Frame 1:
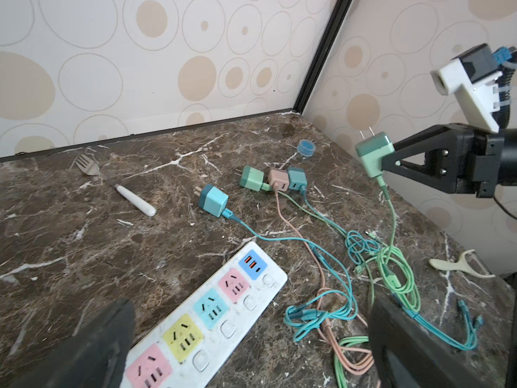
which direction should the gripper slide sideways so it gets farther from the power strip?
Right.

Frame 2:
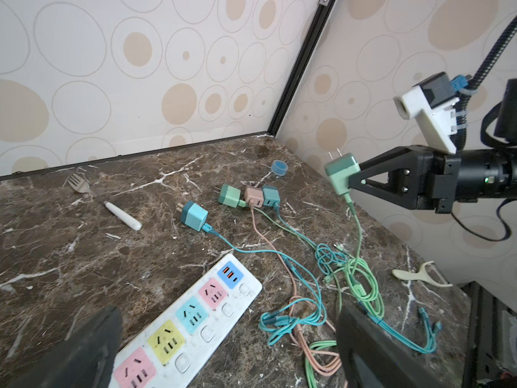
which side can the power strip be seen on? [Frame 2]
Left.

